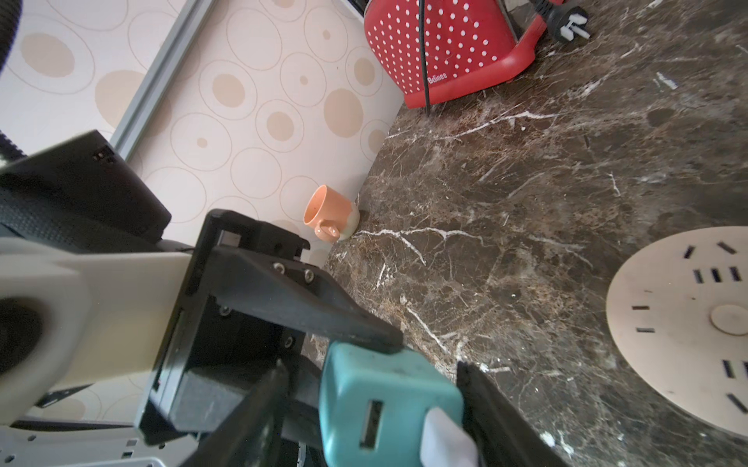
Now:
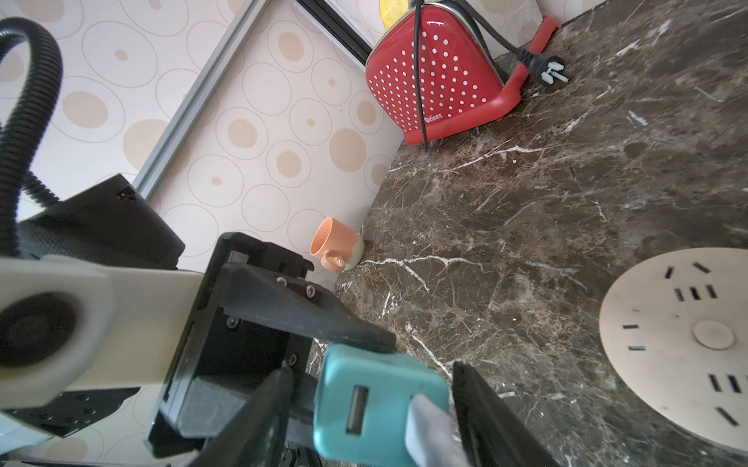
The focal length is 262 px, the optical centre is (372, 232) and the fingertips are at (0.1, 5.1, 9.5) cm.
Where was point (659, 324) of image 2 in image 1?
[673, 306]
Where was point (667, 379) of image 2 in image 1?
[675, 363]
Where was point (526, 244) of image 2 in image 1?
[531, 218]
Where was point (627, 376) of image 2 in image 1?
[633, 358]
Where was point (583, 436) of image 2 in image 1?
[577, 413]
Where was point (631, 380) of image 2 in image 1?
[636, 362]
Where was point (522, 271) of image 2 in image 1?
[524, 245]
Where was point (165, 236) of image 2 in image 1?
[149, 205]
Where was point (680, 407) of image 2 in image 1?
[687, 392]
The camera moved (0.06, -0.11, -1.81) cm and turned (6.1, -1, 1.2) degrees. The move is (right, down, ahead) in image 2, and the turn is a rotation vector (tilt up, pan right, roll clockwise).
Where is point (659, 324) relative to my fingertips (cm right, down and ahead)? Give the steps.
Same point in image 1: (673, 306)
Lens distortion: small
With the camera's turn undone = (673, 306) rotated by (-6.1, 1, -1.2) degrees = (697, 332)
Shift in x = 697 - 659 = 38 px
Pixels from centre = 697 - 372 = 325 px
Depth = (focal length * move right - pixels from centre * move ahead) / shift = (262 * 0.06 - 325 * (-1.81)) / 38 = (15.72 - (-588.25)) / 38 = 603.97 / 38 = 15.9 cm
Right of the camera: about 17.5 cm
Down from the camera: about 5.2 cm
From the fingertips = (right, down, depth) - fingertips = (17.5, 5.2, 15.9) - (0.1, 5.1, 9.5) = (17.4, 0.1, 6.4) cm
Would closing now pinch that exact spot? no
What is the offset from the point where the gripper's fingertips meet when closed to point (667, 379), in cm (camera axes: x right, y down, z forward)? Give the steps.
Same point in image 1: (675, 363)
Lens distortion: small
With the camera's turn undone = (675, 363) rotated by (-6.1, 1, -1.2) degrees = (709, 396)
Shift in x = 709 - 667 = 42 px
Pixels from centre = 709 - 372 = 337 px
Depth = (focal length * move right - pixels from centre * move ahead) / shift = (262 * 0.06 - 337 * (-1.81)) / 42 = (15.72 - (-609.97)) / 42 = 625.69 / 42 = 14.9 cm
Right of the camera: about 16.8 cm
Down from the camera: about 7.9 cm
From the fingertips = (right, down, depth) - fingertips = (16.8, 7.9, 14.9) - (0.1, 5.1, 9.5) = (16.7, 2.8, 5.4) cm
Would closing now pinch that exact spot? no
